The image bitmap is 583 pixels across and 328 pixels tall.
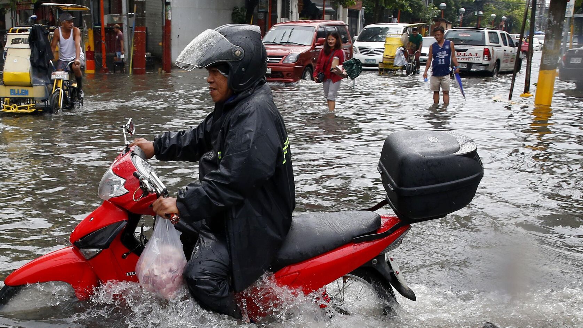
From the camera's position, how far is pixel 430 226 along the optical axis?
17.5ft

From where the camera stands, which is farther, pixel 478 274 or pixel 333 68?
pixel 333 68

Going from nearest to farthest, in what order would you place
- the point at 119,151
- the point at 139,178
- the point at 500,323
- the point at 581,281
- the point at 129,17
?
the point at 139,178, the point at 500,323, the point at 581,281, the point at 119,151, the point at 129,17

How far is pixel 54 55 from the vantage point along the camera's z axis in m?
11.4

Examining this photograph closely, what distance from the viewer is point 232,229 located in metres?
2.83

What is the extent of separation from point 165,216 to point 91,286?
68cm

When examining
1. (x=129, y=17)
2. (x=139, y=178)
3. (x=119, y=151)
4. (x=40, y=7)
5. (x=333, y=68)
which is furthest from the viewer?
(x=40, y=7)

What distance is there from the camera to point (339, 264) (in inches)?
120

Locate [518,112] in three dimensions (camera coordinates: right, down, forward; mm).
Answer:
(4520, -1023, 12388)

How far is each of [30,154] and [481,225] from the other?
211 inches

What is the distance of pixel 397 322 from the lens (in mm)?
3388

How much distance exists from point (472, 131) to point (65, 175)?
249 inches

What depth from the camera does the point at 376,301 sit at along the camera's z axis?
3.35 metres

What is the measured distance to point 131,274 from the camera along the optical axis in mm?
3060

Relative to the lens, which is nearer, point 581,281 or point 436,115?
point 581,281

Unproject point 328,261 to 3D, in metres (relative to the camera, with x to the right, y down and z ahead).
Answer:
(0.18, 0.48, 3.03)

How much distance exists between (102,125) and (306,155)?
12.2ft

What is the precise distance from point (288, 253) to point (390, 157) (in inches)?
28.2

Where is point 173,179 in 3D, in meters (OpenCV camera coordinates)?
(-1.25, 0.16, 6.51)

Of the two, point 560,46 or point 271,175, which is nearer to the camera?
point 271,175

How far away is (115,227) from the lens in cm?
290

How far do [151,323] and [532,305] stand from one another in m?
2.29

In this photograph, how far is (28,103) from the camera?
35.1 feet
